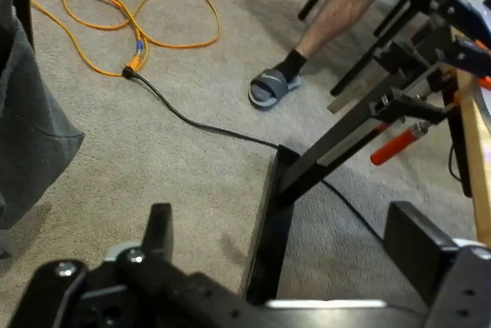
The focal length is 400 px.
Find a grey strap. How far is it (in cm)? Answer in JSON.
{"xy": [271, 80], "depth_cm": 138.1}
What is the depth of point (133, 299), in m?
0.11
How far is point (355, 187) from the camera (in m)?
1.38
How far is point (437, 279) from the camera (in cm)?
12.8
